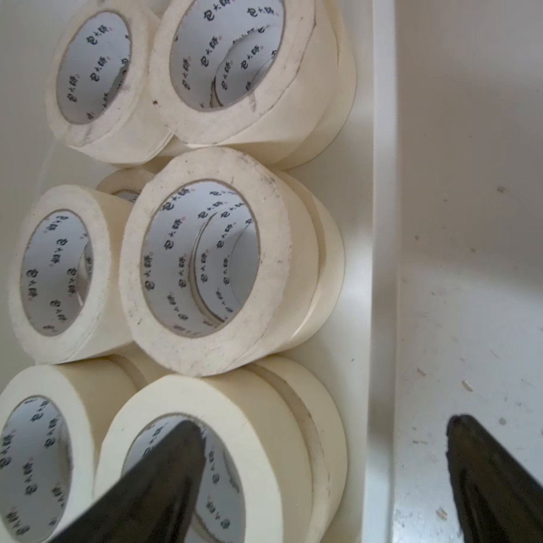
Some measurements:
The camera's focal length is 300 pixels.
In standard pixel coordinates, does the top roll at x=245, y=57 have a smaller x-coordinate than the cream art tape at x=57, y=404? no
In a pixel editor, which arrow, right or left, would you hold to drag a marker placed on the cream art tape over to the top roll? right
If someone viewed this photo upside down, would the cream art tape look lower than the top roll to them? no
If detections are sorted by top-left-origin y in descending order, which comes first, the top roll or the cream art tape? the cream art tape
